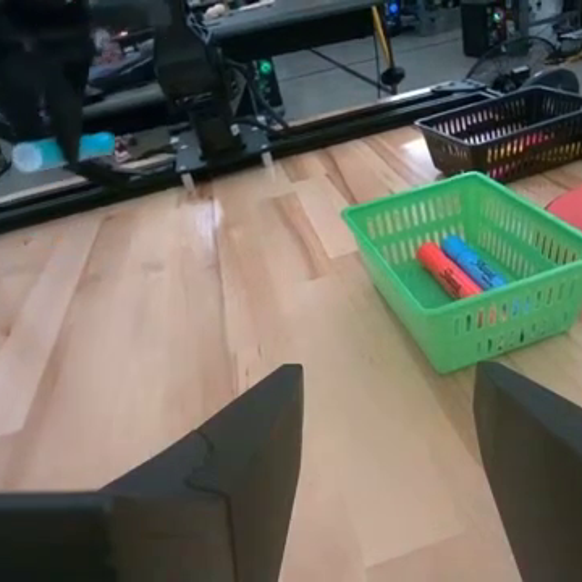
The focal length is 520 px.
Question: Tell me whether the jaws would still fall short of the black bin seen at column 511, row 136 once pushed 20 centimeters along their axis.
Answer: yes

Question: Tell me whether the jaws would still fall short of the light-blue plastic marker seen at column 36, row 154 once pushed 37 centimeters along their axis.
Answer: no

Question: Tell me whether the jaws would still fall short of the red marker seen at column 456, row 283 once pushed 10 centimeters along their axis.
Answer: yes

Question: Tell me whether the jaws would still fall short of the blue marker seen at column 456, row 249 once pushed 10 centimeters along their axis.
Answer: yes

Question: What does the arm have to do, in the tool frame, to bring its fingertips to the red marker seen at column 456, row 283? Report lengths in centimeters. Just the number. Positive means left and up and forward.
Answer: [-6.5, -6.0, 23.4]

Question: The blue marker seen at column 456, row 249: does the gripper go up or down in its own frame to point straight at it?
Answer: down

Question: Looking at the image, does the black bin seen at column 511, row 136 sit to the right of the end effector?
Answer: yes

